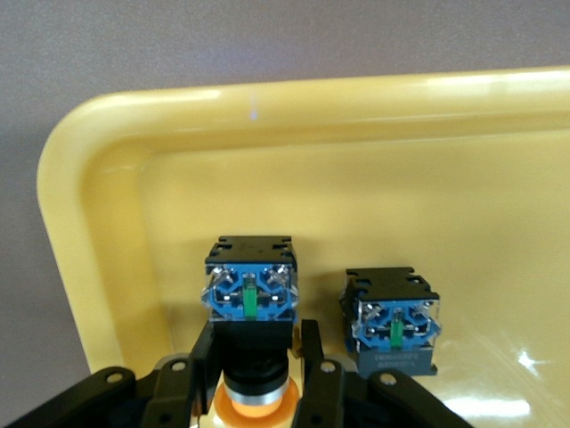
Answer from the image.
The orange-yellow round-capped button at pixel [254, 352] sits 0.142m from the camera.
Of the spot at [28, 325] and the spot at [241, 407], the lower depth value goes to the spot at [241, 407].
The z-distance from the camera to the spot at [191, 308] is 0.165m.
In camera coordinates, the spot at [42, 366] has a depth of 0.173m.
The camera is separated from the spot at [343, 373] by 0.114m.
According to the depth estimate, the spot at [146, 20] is 0.127m from the camera.
